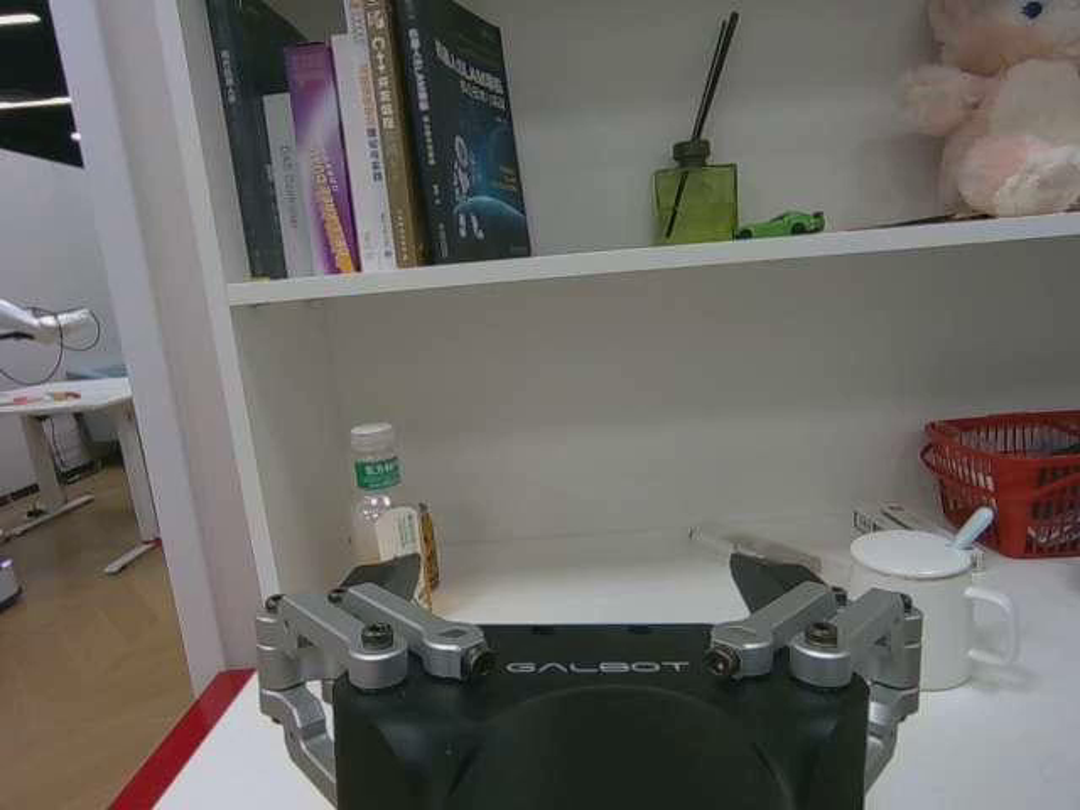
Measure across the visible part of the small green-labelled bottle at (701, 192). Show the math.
Real size ~ 8.9 cm
Opposite edges: (655, 192), (736, 192)
Apparent size = 736 - 655 = 81 px
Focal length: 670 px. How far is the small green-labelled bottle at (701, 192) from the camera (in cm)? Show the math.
Distance from the camera = focal length * real size / apparent size = 670 * 8.9 / 81 = 73.6 cm
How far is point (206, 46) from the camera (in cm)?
56.2
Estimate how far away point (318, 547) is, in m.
0.73
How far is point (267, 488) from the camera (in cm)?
61.6
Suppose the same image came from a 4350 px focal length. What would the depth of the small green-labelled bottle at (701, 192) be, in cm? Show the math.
Distance from the camera = focal length * real size / apparent size = 4350 * 8.9 / 81 = 478.0 cm
